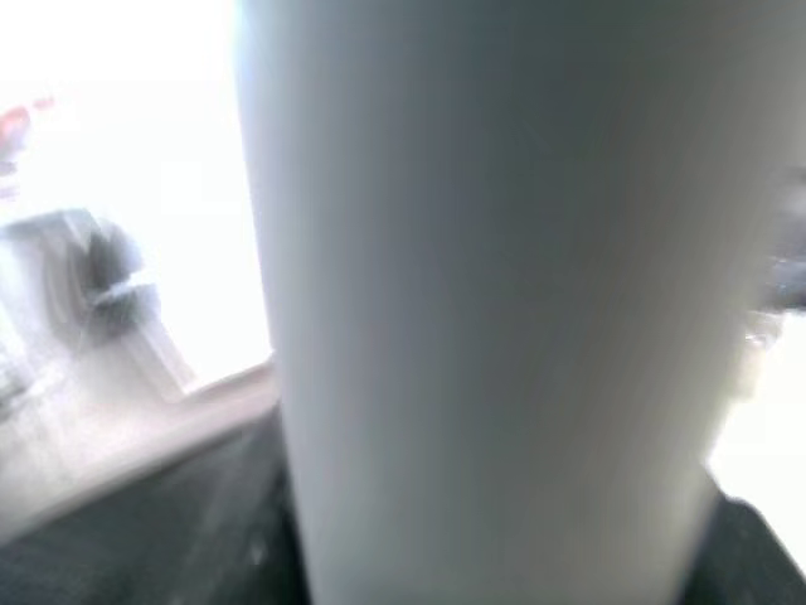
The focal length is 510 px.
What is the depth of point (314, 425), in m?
0.058
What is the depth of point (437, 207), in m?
0.043
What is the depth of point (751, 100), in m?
0.041
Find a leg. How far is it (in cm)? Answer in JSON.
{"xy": [503, 303], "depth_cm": 4.6}
